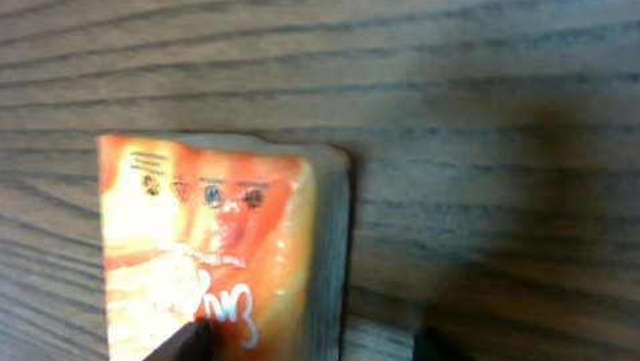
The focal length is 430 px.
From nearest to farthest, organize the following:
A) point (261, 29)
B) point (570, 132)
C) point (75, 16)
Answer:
point (570, 132) → point (261, 29) → point (75, 16)

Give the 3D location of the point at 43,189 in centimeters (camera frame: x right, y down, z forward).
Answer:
(-8.9, 0.3, 13.7)

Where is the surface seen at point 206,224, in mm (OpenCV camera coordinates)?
(-22, 8, 82)

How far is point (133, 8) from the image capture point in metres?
0.12

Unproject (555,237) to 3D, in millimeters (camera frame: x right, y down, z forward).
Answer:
(46, 11, 84)

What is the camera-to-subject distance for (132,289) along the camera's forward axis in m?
0.09

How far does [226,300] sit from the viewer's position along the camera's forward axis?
8.3 cm

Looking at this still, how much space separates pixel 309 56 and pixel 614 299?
0.08m

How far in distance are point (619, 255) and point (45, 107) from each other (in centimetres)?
15.4

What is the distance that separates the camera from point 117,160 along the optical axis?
0.09 m

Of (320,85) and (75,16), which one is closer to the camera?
(320,85)

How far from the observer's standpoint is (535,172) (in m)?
0.08

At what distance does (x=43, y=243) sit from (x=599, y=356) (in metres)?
0.16

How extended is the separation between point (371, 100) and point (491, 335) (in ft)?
0.18

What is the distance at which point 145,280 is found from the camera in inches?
3.59

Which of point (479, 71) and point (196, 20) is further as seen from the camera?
point (196, 20)

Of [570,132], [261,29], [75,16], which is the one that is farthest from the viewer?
[75,16]

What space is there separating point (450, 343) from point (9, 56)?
0.496 ft

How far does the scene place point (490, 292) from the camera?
0.09 m

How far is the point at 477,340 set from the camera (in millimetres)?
92

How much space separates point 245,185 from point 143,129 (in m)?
0.06

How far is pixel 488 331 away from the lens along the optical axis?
9.1 centimetres
